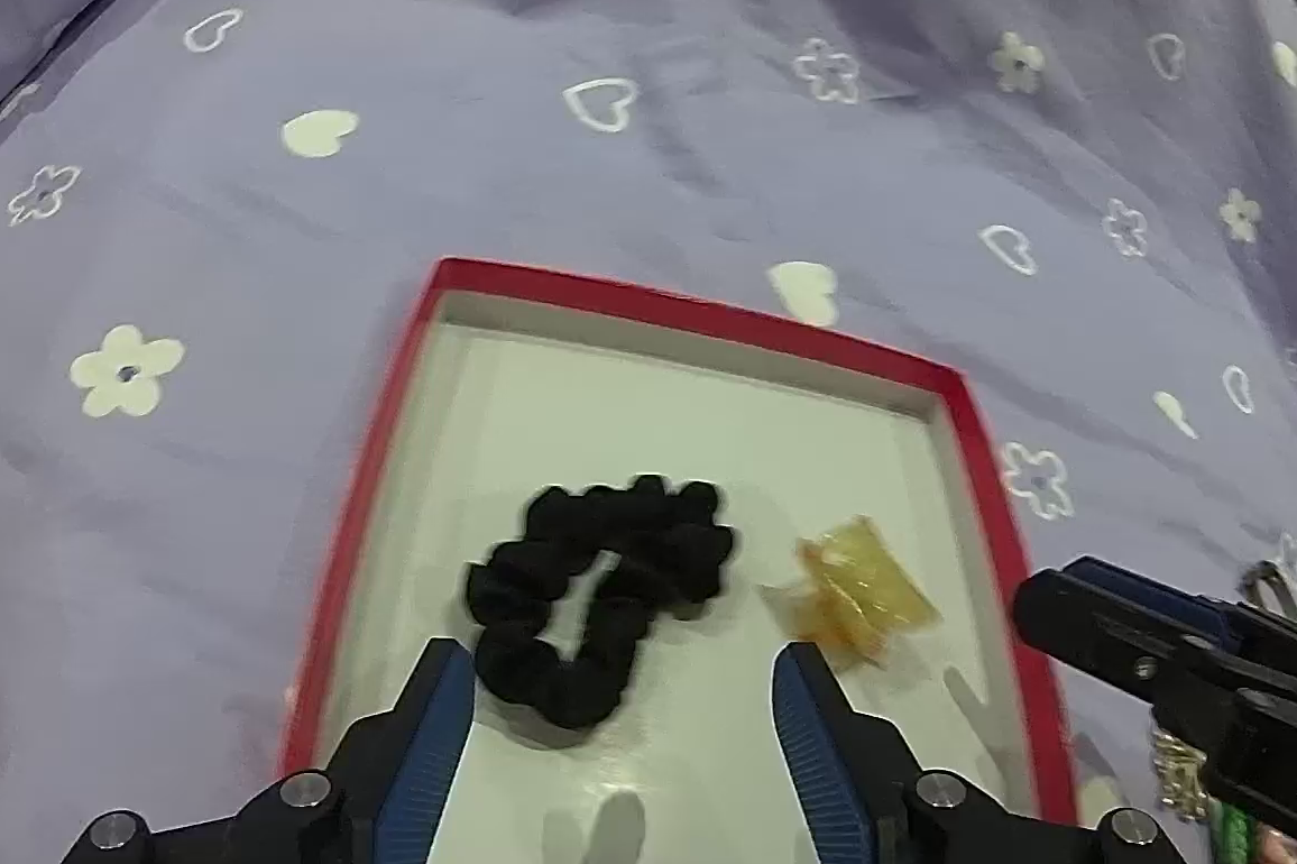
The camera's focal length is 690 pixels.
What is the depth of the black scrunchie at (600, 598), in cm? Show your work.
True size: about 4.6 cm
Opposite edges: (523, 519), (650, 632)
Apparent size = sqrt((650 - 523)^2 + (632 - 519)^2) = 170 px
Depth = focal length * true size / apparent size = 690 * 4.6 / 170 = 18.7 cm
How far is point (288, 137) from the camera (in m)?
0.271
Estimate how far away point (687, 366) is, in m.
0.259
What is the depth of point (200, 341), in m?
0.210
